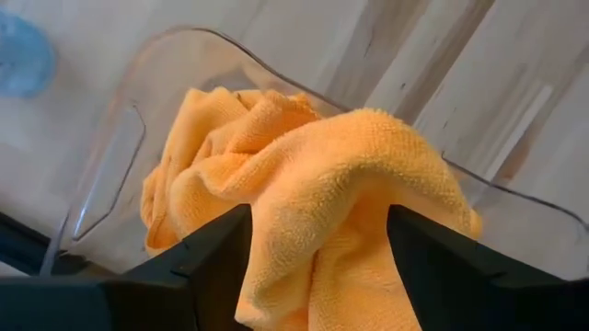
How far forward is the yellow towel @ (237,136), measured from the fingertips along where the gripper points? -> 6.4 cm.
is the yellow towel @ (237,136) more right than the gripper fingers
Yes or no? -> No.
